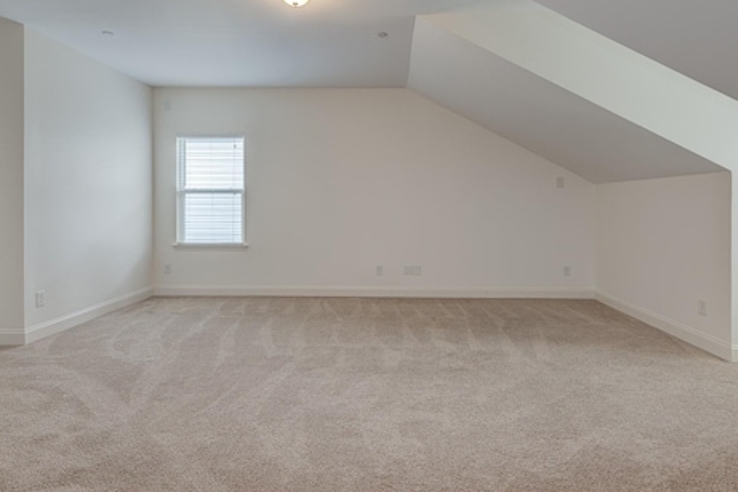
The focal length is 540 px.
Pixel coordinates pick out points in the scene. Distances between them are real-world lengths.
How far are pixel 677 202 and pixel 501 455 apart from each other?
3287 mm

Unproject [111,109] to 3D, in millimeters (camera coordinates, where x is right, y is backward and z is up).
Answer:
(-2765, -5821, 1468)

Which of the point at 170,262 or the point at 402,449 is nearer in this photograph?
the point at 402,449

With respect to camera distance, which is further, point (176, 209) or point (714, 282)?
point (176, 209)

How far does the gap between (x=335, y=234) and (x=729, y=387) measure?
14.8 feet

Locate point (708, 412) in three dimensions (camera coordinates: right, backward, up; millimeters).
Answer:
(1864, -2977, -910)

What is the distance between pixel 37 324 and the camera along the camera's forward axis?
4.73m

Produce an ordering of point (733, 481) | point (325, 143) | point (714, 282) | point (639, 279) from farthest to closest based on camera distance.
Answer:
point (325, 143), point (639, 279), point (714, 282), point (733, 481)

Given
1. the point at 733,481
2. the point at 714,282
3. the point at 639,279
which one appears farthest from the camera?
the point at 639,279

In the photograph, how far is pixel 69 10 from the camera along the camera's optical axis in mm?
4090

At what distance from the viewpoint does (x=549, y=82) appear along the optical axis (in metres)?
4.18

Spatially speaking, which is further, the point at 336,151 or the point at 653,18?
the point at 336,151

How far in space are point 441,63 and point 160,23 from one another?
8.03 feet

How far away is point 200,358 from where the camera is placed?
4.11 m

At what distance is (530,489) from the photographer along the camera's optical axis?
218 centimetres

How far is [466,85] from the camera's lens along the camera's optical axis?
5.26 metres

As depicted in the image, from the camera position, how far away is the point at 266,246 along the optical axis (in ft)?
22.6

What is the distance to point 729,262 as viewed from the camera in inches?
155

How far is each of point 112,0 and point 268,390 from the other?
2.97m

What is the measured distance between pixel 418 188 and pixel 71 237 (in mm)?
3840

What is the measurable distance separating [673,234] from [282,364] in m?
3.53

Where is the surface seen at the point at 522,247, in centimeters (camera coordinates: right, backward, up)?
(193, -675, -1)

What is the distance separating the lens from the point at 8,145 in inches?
177
